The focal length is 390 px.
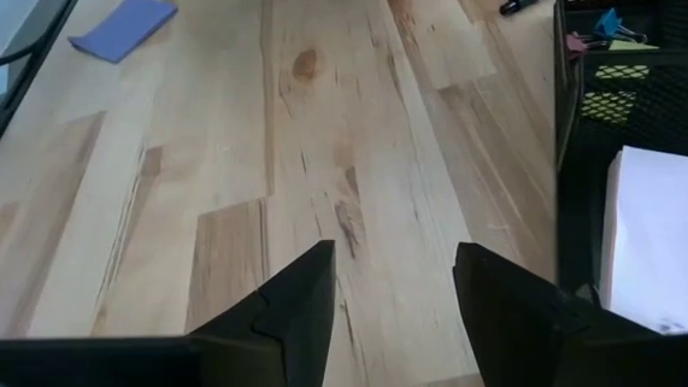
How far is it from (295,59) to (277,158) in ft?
0.28

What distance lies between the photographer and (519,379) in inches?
2.79

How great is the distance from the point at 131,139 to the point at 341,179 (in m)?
0.16

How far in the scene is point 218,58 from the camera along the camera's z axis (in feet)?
0.97

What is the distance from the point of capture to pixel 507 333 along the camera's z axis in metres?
0.07

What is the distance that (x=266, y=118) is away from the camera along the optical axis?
0.24 meters

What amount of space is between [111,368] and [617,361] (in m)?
0.06

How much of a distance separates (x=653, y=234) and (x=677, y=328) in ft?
0.10

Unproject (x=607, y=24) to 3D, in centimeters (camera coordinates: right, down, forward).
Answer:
(13.7, -8.8, 19.6)

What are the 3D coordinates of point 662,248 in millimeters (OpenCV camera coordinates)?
(101, 18, 120)

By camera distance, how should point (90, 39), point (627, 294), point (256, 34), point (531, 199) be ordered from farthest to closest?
point (90, 39), point (256, 34), point (531, 199), point (627, 294)

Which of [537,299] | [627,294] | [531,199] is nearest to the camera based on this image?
[537,299]

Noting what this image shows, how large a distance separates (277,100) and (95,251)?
133mm

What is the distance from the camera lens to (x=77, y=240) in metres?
0.23

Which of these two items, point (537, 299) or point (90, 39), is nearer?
point (537, 299)

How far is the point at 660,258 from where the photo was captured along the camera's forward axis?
119 mm

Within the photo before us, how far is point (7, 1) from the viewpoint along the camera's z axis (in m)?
0.48

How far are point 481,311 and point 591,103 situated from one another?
0.10m

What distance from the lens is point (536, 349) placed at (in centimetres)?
6.5

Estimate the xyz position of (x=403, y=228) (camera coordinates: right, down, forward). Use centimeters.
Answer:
(2.6, 1.5, 17.6)

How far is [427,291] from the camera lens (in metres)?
0.16

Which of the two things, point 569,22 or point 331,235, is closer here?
point 331,235
